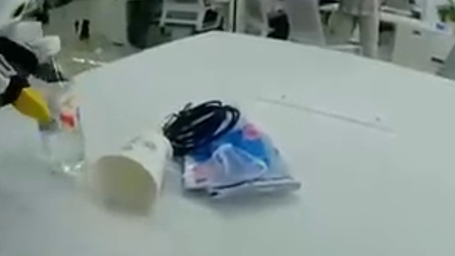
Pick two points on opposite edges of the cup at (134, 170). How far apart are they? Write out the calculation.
Actual span ≈ 6.9 cm
Endpoints: (122, 148), (153, 205)
Span in pixels = √((153 − 122)² + (205 − 148)²) = 65 px
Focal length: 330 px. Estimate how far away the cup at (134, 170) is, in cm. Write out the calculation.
Distance = focal length × actual span ÷ span in pixels = 330 × 6.9 ÷ 65 = 35.0 cm
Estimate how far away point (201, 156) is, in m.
0.398
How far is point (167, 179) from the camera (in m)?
0.394
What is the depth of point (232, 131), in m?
0.424
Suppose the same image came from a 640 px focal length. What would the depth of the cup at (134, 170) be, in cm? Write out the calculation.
Distance = focal length × actual span ÷ span in pixels = 640 × 6.9 ÷ 65 = 67.9 cm
